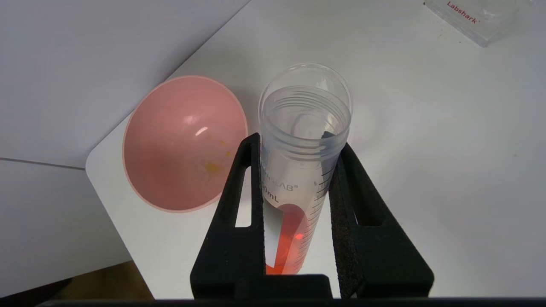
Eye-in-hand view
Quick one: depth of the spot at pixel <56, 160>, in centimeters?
About 38.8 cm
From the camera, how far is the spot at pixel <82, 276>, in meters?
About 1.326 m
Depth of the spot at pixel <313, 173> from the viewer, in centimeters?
About 10.4 cm
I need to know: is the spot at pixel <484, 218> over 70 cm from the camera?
No
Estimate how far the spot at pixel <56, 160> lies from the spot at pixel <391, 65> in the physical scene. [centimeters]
About 46.8 cm
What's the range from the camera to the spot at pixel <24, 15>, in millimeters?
About 240 mm
